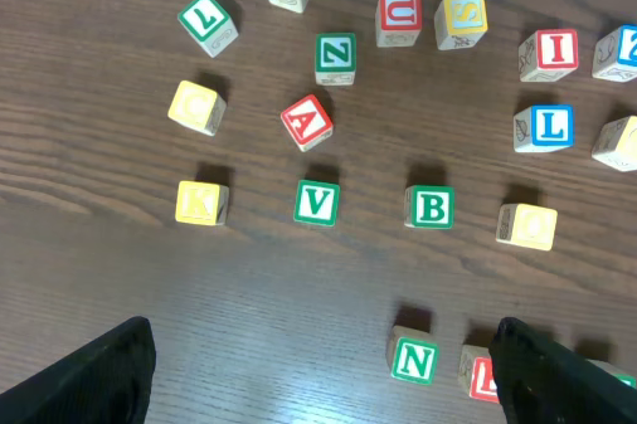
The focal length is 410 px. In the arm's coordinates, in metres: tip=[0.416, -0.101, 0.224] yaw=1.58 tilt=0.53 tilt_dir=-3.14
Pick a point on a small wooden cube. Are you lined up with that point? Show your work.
Small wooden cube: pixel (631, 142)
Going straight down, the gripper lands at: (317, 261)
Gap right in the picture ≈ 0.228 m
Gap up in the picture ≈ 0.088 m
Picture right, in the arm's axes = (cos(yaw), sin(yaw)) = (cos(1.58), sin(1.58)) = (-0.009, 1.000)
Picture up, in the arm's axes = (-sin(yaw), cos(yaw)) = (-1.000, -0.009)
Move = gap right × picture right + gap up × picture up = 0.228 × (-0.009, 1.000) + 0.088 × (-1.000, -0.009) = (-0.090, 0.227) m
Goal = tip + move = (0.416, -0.101) + (-0.090, 0.227) = (0.326, 0.126) m
Distance to move = √((-0.090)² + 0.227²) = 0.244 m
Lined up (within 0.02 m)? 0.244 ≥ 0.02, so no
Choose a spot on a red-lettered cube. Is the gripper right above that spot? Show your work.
Red-lettered cube: pixel (306, 120)
Going straight down, the gripper lands at: (317, 261)
Gap right in the picture ≈ -0.008 m
Gap up in the picture ≈ 0.104 m
Picture right, in the arm's axes = (cos(yaw), sin(yaw)) = (cos(1.58), sin(1.58)) = (-0.009, 1.000)
Picture up, in the arm's axes = (-sin(yaw), cos(yaw)) = (-1.000, -0.009)
Move = gap right × picture right + gap up × picture up = -0.008 × (-0.009, 1.000) + 0.104 × (-1.000, -0.009) = (-0.104, -0.009) m
Goal = tip + move = (0.416, -0.101) + (-0.104, -0.009) = (0.312, -0.110) m
Distance to move = √((-0.104)² + (-0.009)²) = 0.104 m
Lined up (within 0.02 m)? 0.104 ≥ 0.02, so no
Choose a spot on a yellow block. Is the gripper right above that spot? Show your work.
Yellow block: pixel (465, 8)
Going straight down, the gripper lands at: (317, 261)
Gap right in the picture ≈ 0.109 m
Gap up in the picture ≈ 0.188 m
Picture right, in the arm's axes = (cos(yaw), sin(yaw)) = (cos(1.58), sin(1.58)) = (-0.009, 1.000)
Picture up, in the arm's axes = (-sin(yaw), cos(yaw)) = (-1.000, -0.009)
Move = gap right × picture right + gap up × picture up = 0.109 × (-0.009, 1.000) + 0.188 × (-1.000, -0.009) = (-0.189, 0.107) m
Goal = tip + move = (0.416, -0.101) + (-0.189, 0.107) = (0.227, 0.006) m
Distance to move = √((-0.189)² + 0.107²) = 0.217 m
Lined up (within 0.02 m)? 0.217 ≥ 0.02, so no
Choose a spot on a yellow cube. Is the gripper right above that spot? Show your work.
Yellow cube: pixel (526, 222)
Going straight down, the gripper lands at: (317, 261)
Gap right in the picture ≈ 0.151 m
Gap up in the picture ≈ 0.031 m
Picture right, in the arm's axes = (cos(yaw), sin(yaw)) = (cos(1.58), sin(1.58)) = (-0.009, 1.000)
Picture up, in the arm's axes = (-sin(yaw), cos(yaw)) = (-1.000, -0.009)
Move = gap right × picture right + gap up × picture up = 0.151 × (-0.009, 1.000) + 0.031 × (-1.000, -0.009) = (-0.032, 0.151) m
Goal = tip + move = (0.416, -0.101) + (-0.032, 0.151) = (0.384, 0.050) m
Distance to move = √((-0.032)² + 0.151²) = 0.154 m
Lined up (within 0.02 m)? 0.154 ≥ 0.02, so no
